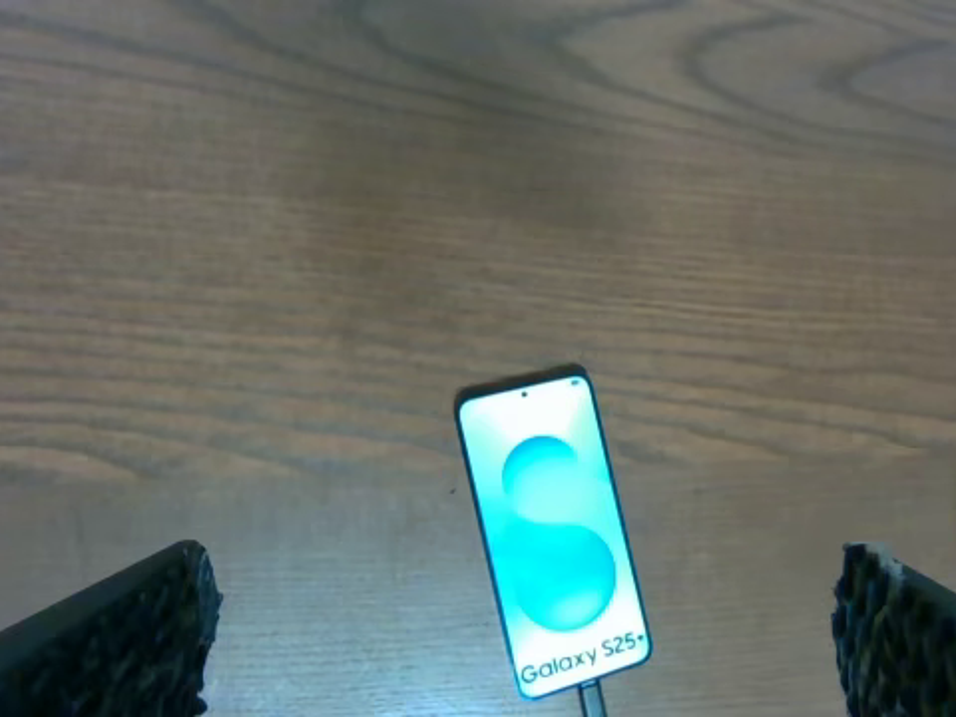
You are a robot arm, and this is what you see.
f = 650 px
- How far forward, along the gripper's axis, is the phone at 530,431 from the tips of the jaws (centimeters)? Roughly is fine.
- 22 centimeters
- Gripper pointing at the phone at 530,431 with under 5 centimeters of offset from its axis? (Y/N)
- N
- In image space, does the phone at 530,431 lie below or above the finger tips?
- above
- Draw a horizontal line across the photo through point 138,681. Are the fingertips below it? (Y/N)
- N
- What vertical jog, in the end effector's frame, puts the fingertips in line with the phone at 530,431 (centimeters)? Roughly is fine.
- 11 centimeters down
